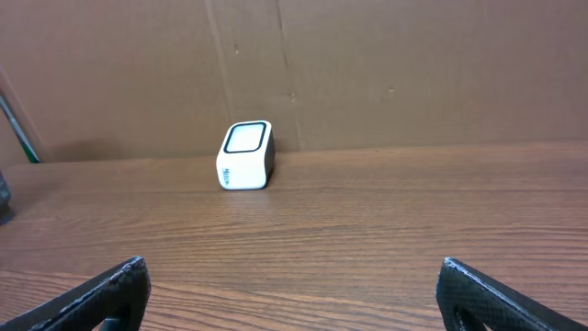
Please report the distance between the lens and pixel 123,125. That's 75.4 cm.
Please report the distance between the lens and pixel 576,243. That's 31.9 cm.
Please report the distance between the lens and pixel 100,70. That's 69.7 cm.
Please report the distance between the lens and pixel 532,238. That's 33.3 cm.
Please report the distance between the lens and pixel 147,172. That's 68.2 cm.
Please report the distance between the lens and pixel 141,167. That's 71.2 cm.
